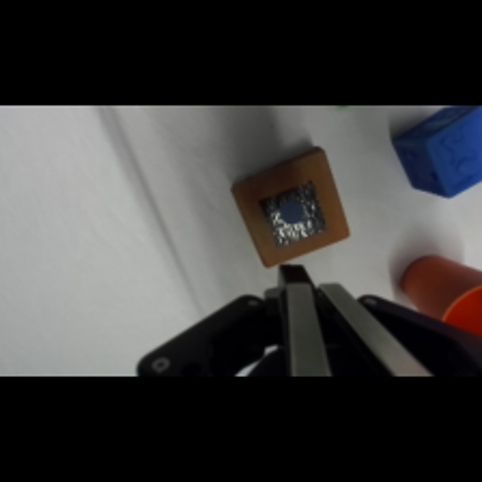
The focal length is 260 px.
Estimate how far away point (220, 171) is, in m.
0.269
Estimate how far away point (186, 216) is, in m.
0.285
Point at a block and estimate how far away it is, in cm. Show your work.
Pixel: (289, 209)
Edge pixels: (247, 228), (336, 190)
Apparent span = sqrt((336 - 247)**2 + (228 - 190)**2) = 97 px
True span ~ 8.9 cm
Depth = focal length * true span / apparent span = 260 * 8.9 / 97 = 23.9 cm
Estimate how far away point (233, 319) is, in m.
0.101
